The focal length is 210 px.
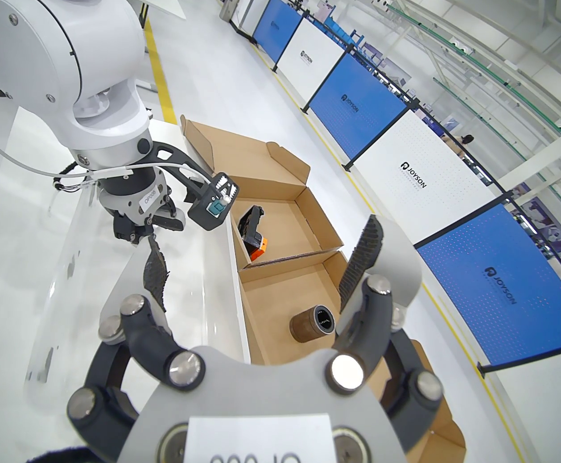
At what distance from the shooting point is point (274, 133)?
2383 mm

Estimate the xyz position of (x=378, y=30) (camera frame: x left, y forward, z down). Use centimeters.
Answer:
(-193.0, 392.6, -394.6)

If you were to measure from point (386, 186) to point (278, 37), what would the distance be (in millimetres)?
3478

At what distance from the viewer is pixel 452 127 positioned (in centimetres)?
317.6

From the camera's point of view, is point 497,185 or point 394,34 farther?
point 394,34

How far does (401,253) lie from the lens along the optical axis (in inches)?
3.53

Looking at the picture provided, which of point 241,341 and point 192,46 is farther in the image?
point 192,46

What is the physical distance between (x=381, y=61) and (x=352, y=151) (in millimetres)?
2288

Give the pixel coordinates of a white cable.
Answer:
[127, 168]

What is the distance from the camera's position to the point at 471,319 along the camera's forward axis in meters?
2.263

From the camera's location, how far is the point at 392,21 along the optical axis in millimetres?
3750

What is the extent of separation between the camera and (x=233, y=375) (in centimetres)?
5.8

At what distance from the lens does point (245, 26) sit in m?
3.967

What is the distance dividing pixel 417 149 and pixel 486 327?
2052 mm

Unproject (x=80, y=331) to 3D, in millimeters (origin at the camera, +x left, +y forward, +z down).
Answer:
(241, 241, 121)

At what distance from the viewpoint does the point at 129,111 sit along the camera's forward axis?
0.182 meters

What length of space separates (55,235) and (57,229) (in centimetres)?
1.1

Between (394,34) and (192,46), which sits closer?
(192,46)
